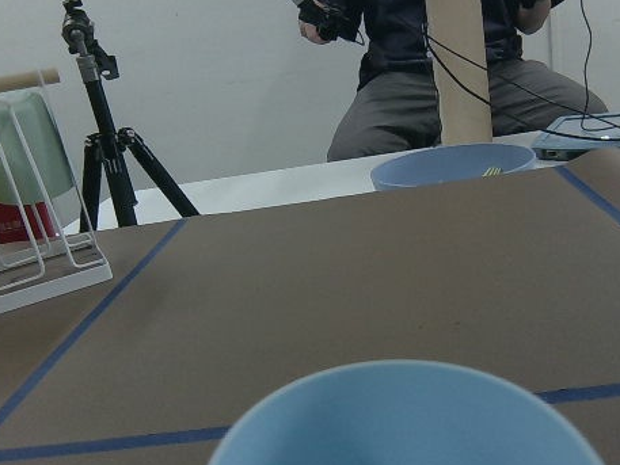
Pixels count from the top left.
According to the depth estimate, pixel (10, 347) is 44.7 centimeters from the camera.
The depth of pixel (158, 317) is 44.9 centimeters.
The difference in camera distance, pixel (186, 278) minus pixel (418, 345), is 17.1 centimeters.
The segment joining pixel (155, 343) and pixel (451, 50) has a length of 95.6 centimeters.
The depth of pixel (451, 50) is 119.1 centimeters.
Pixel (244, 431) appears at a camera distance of 17.7 centimeters.
